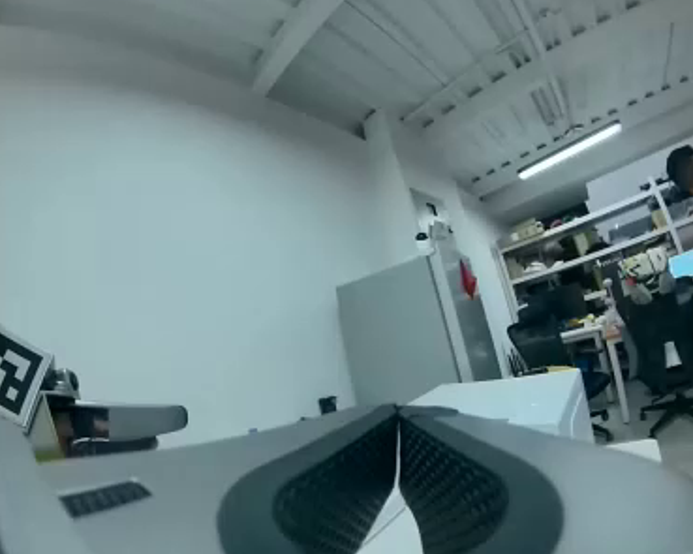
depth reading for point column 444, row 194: 7.5 feet
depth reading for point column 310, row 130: 5.8 feet
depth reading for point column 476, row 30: 4.5 feet
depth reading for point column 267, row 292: 4.2 feet
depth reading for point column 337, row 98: 6.4 feet
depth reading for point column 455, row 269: 3.7 feet
